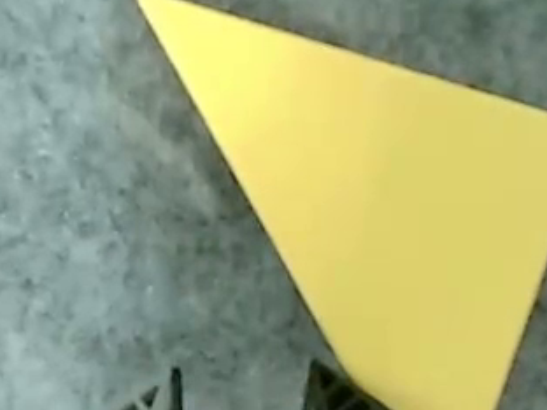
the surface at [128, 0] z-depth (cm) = 12.4
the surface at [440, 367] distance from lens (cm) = 12.4
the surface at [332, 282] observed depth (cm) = 12.3
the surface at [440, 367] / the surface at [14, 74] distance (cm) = 8.0
